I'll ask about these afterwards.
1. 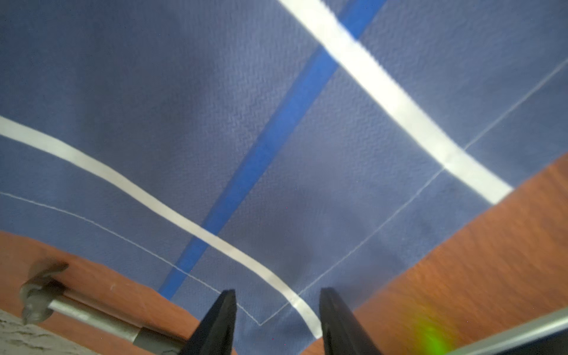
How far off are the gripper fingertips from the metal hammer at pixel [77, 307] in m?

0.176 m

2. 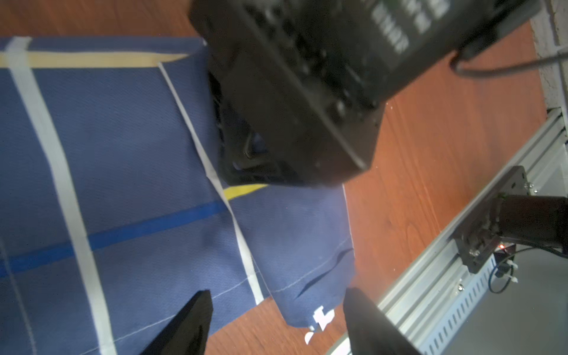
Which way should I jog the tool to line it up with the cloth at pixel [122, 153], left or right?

left

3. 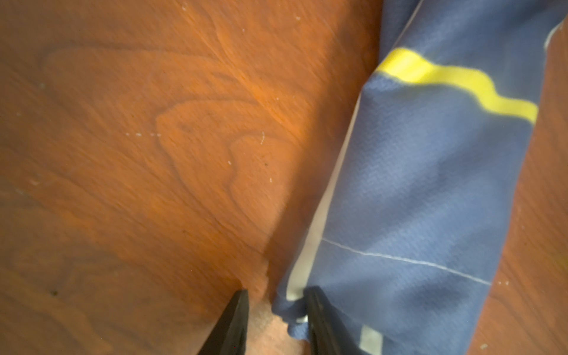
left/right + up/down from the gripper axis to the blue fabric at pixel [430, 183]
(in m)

right 0.063 m, then up 0.048 m

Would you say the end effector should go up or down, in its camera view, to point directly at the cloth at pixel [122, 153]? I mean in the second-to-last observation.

up

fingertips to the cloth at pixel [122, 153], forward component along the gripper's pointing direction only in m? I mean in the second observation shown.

0.066 m

